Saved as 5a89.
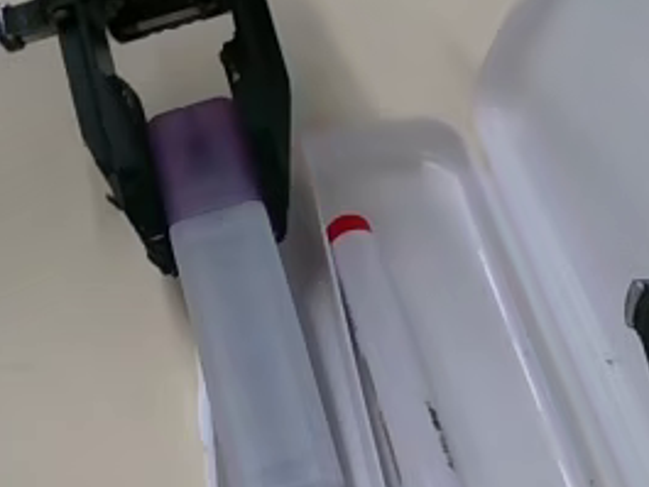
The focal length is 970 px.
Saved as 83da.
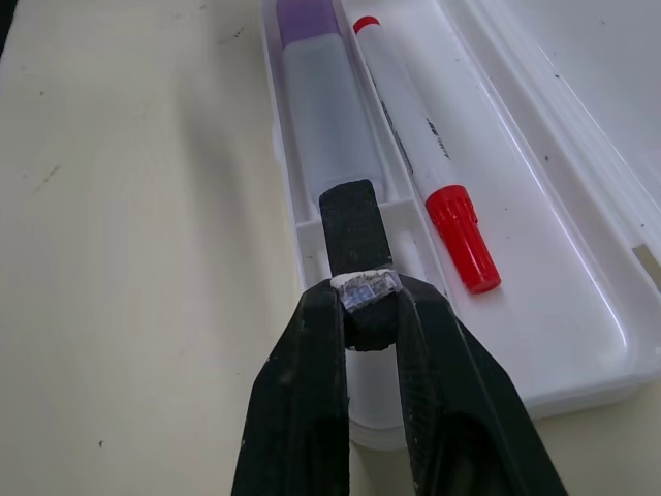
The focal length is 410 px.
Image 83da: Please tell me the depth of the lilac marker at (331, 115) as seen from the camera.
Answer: ~145 millimetres
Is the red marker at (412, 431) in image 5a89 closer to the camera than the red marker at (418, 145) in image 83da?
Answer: No
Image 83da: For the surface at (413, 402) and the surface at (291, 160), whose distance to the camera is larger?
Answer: The surface at (291, 160)
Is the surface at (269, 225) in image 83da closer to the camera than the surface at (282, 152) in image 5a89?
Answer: Yes
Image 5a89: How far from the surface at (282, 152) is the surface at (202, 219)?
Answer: ~28 millimetres
